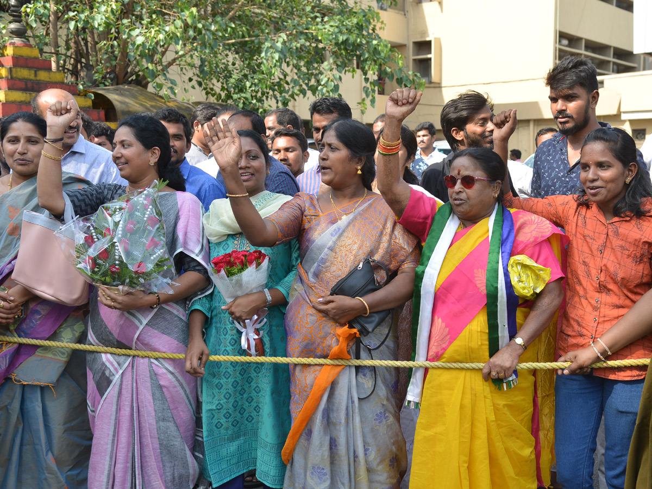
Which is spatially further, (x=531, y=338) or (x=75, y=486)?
(x=75, y=486)

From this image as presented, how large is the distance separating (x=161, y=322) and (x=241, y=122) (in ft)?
6.27

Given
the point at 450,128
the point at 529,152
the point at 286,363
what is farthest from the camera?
the point at 529,152

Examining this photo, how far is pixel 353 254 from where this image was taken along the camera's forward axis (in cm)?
312

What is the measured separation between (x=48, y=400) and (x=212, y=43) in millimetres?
6620

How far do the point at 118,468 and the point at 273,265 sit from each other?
1292 mm

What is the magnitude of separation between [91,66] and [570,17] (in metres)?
16.3

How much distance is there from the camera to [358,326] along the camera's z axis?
10.1ft

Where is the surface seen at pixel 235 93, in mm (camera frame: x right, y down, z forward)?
(-1485, -2484, 10258)

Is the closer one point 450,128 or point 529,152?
point 450,128

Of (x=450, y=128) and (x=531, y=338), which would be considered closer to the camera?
(x=531, y=338)

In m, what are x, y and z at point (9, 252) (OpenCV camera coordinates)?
(-1.75, 0.04, 3.46)

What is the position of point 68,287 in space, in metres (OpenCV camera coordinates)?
(-1.34, 0.22, 3.25)

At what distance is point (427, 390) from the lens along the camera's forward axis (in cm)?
299

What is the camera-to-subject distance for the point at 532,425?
3.05 m

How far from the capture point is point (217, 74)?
1048 cm

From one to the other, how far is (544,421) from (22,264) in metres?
2.82

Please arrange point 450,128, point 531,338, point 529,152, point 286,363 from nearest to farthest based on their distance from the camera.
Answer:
point 531,338, point 286,363, point 450,128, point 529,152

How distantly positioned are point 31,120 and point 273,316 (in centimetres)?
179

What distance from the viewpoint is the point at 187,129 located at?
15.6ft

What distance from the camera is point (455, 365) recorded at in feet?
9.57

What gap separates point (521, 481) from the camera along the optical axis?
2883 mm

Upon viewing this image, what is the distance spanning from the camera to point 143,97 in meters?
9.60
